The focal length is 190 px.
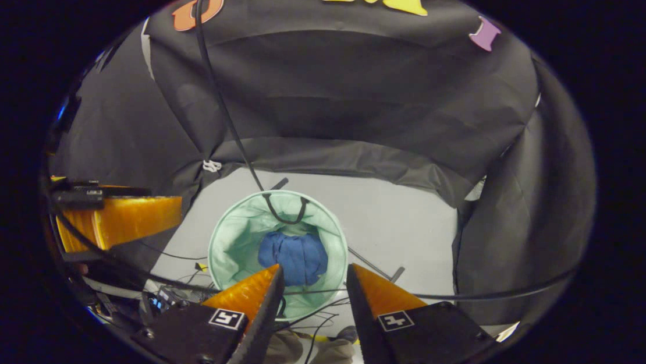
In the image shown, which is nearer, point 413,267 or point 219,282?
point 219,282

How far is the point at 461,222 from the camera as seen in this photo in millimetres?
917

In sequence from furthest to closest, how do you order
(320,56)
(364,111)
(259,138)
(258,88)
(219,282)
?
(259,138)
(364,111)
(258,88)
(320,56)
(219,282)

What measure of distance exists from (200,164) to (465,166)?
157.0 cm

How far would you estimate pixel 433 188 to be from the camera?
1.060 metres

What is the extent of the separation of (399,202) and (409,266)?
0.437 meters

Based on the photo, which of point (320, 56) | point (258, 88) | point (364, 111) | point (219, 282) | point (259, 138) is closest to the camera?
point (219, 282)

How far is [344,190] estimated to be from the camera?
1108 millimetres

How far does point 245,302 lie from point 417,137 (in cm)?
102.5

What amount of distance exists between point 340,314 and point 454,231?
0.874 meters

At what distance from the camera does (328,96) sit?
68.5 centimetres

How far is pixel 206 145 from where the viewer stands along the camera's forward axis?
33.81 inches

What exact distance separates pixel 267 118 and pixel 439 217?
1.179m

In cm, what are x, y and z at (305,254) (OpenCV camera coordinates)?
(-7.0, 34.1, 71.2)

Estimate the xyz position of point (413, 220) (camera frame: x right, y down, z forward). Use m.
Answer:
(0.536, 0.247, 0.982)

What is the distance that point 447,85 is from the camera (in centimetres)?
49.4

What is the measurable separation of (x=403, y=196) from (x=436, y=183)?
0.832 feet

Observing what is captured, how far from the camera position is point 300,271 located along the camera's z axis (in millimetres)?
663

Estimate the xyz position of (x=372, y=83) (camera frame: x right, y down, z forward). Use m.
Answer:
(0.183, -0.416, 0.583)

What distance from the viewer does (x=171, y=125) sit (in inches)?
25.22

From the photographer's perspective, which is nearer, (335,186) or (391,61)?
(391,61)

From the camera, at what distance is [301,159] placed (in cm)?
111.9

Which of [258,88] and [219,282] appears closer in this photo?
[219,282]
